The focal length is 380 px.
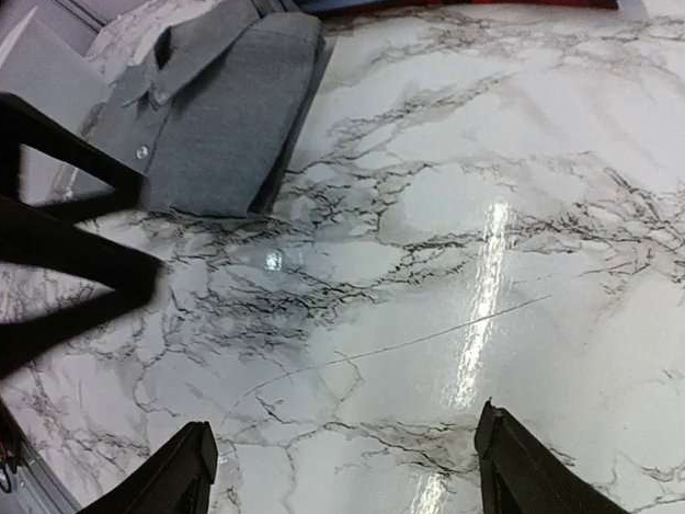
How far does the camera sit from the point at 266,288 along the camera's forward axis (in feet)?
0.779

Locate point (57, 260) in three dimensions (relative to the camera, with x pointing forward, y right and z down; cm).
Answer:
(7.2, -6.7, 0.1)

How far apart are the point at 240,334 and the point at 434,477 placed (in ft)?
0.481

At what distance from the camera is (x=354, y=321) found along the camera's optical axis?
20.9 centimetres

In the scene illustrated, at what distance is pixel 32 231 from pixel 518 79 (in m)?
0.255

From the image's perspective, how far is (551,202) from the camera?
18.2cm

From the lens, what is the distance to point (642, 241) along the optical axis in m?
0.156

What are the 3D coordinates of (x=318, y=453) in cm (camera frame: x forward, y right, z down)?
(19.5, -1.3, 11.2)

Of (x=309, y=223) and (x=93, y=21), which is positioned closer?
(x=309, y=223)

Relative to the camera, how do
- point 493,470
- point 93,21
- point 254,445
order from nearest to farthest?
1. point 493,470
2. point 254,445
3. point 93,21

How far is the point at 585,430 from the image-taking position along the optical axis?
146 millimetres

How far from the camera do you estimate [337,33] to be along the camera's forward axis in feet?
0.911

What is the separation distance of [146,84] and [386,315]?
30.2 cm

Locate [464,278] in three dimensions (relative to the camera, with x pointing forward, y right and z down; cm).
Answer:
(19.2, 6.4, 1.2)

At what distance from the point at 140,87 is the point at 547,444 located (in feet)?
1.412

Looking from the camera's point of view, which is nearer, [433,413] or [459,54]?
[433,413]

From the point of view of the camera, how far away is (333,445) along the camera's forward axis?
0.635 ft

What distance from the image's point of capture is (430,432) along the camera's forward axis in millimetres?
177

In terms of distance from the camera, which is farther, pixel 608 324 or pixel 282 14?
pixel 282 14

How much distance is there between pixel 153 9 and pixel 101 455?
2.059ft

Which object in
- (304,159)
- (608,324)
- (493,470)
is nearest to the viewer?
(493,470)

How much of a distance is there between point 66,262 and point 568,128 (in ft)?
0.791

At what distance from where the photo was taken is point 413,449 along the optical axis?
17.7cm
